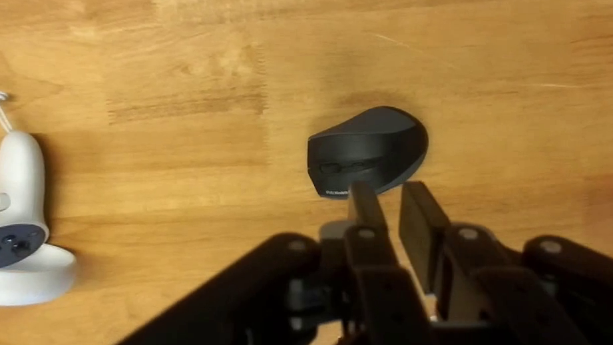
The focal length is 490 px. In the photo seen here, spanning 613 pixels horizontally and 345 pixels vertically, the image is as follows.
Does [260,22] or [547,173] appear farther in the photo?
[547,173]

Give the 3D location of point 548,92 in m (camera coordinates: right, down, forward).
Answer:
(0.206, -0.068, 0.419)

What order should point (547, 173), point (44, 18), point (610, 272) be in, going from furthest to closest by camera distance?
point (547, 173)
point (44, 18)
point (610, 272)

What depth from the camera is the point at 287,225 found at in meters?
0.445

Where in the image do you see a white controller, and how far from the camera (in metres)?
(20, 170), 0.396 metres

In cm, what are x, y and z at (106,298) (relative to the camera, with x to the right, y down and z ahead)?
(-18.8, 11.8, 45.8)

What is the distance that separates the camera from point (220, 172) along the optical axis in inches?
16.91

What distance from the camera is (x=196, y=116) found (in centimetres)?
41.6

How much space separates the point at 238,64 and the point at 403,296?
0.338 m

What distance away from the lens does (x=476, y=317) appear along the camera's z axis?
10.6 cm

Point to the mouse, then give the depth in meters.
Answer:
(360,152), 0.393 meters

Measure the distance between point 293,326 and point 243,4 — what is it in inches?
12.80

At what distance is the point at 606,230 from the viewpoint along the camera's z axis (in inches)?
17.81

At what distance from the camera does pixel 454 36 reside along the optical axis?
1.327 ft

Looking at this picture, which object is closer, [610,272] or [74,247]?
[610,272]

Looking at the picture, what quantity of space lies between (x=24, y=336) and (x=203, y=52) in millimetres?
322

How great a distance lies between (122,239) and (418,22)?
0.322 meters

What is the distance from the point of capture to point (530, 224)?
44.9cm

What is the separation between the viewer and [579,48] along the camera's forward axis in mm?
410
